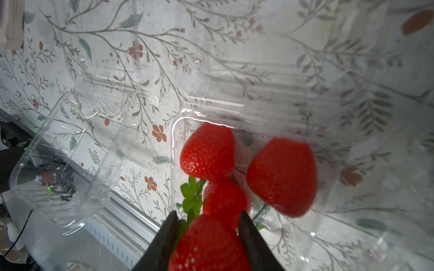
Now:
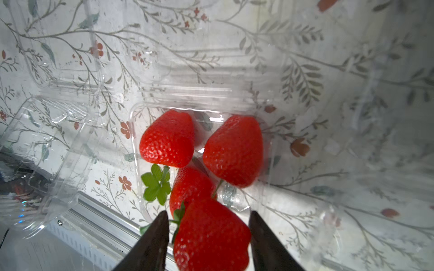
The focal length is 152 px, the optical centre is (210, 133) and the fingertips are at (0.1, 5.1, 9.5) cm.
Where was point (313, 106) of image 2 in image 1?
[375, 136]
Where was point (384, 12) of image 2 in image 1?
out of view
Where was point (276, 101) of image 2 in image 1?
[330, 126]
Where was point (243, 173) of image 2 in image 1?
[291, 200]
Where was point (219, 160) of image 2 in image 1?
[264, 182]
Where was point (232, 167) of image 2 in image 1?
[278, 192]
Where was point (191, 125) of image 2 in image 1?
[232, 141]
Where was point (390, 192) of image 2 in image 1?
out of view
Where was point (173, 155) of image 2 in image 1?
[212, 170]
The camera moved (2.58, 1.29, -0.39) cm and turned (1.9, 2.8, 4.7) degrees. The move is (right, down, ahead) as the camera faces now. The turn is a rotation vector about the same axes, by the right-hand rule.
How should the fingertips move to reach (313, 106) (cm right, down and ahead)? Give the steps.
Same point in image 1: (375, 136)
Lens distortion: small
Corrected for the turn = (375, 136) rotated by (-1.9, -2.8, -4.7) degrees = (360, 128)
Shift in x = 360 - 313 = 47 px
Pixels from centre = 360 - 210 = 150 px
Depth = (focal length * move right - pixels from centre * move ahead) / shift = (152 * 2.58 - 150 * (-0.39)) / 47 = (392.16 - (-58.5)) / 47 = 450.66 / 47 = 9.6 cm
Right of the camera ~ 6.5 cm
Down from the camera ~ -1.5 cm
From the fingertips = (right, down, depth) - fingertips = (6.5, -1.5, 9.6) - (0.1, 5.1, 9.5) = (6.4, -6.6, 0.1) cm
Would the fingertips close on that exact spot? no
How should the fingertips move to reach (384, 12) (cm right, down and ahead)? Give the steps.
Same point in image 1: out of view, so can't triangulate
Estimated depth ~ 7.6 cm
Right of the camera ~ 8.8 cm
Down from the camera ~ -5.6 cm
From the fingertips = (right, down, depth) - fingertips = (8.8, -5.6, 7.6) - (0.1, 5.1, 9.5) = (8.7, -10.7, -1.9) cm
Would the fingertips close on that exact spot? no
